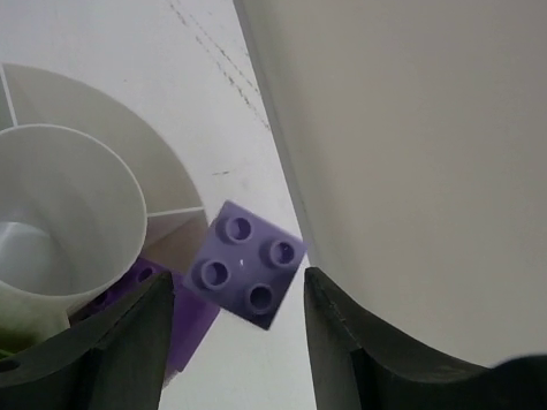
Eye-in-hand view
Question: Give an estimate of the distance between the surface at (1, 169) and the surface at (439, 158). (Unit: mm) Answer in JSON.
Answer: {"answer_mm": 278}

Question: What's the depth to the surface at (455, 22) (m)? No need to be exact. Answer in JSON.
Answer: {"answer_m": 0.32}

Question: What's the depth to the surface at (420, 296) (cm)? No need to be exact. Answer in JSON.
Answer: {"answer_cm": 35}

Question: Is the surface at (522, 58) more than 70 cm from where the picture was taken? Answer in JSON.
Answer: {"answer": false}

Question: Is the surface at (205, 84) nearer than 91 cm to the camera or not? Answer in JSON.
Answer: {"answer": true}

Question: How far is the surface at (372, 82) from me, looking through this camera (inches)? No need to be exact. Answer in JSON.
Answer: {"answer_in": 15}

